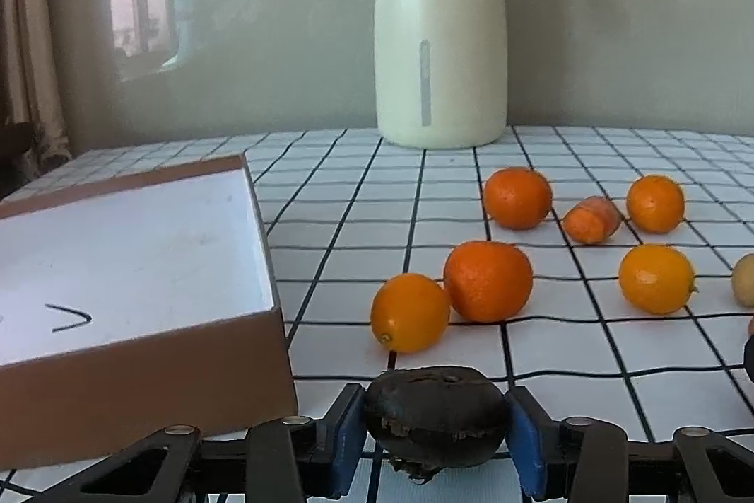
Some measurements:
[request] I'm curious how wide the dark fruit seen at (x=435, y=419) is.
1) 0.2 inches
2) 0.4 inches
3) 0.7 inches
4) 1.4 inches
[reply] 4
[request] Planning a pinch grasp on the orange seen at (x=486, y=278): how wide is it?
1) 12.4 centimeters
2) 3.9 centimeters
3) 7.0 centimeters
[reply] 2
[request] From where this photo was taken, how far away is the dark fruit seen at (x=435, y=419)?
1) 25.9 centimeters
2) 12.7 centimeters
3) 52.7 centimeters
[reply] 2
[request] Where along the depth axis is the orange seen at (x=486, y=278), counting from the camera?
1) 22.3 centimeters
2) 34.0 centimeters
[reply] 1
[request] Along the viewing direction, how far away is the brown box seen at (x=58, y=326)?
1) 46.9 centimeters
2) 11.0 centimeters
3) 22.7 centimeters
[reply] 3
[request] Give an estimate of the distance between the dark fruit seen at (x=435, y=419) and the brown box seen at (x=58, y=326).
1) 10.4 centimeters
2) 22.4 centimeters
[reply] 2
